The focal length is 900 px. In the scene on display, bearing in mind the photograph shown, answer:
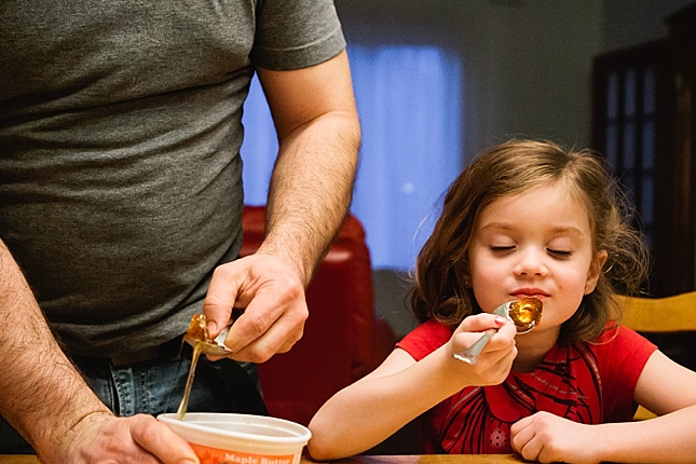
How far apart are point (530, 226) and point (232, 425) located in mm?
594

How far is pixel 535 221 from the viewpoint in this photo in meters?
1.31

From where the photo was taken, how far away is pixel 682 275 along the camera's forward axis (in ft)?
22.3

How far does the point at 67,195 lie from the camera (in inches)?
45.9

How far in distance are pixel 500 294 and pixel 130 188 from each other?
21.2 inches

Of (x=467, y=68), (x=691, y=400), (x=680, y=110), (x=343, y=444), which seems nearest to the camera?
(x=343, y=444)

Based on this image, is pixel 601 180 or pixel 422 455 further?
pixel 601 180

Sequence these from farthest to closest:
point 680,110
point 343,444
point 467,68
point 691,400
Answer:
point 467,68
point 680,110
point 691,400
point 343,444

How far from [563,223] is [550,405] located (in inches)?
10.8

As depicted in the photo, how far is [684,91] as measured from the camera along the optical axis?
6656 mm

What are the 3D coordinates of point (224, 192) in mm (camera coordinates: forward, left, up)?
(1301, 178, 57)

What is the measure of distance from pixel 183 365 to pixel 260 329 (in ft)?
1.29

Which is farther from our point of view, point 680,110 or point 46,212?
point 680,110

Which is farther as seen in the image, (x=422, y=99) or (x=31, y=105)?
(x=422, y=99)

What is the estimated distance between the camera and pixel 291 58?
1324 mm

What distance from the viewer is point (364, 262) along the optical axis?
2.96m

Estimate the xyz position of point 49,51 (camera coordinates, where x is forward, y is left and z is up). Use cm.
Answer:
(112, 37, 23)

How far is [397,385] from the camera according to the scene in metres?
1.09

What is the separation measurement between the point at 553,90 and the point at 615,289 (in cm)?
695

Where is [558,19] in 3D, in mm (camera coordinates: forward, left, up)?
(8331, -1937, 1952)

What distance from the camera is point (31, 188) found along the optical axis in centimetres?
116

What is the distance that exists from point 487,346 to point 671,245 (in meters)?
6.38

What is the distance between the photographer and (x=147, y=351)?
123 centimetres
